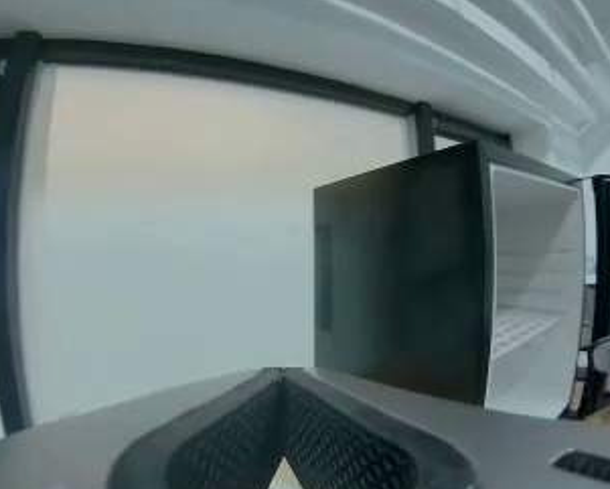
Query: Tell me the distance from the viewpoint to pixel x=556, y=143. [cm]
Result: 167.6 centimeters.
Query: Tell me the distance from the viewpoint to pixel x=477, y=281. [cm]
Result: 29.6 centimeters.
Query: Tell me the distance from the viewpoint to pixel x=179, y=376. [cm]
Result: 88.8 centimeters.
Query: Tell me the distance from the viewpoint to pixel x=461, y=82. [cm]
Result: 114.7 centimeters.
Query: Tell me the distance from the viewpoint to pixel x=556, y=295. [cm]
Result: 52.2 centimeters.
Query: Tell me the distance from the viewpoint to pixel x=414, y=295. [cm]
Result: 36.9 centimeters.
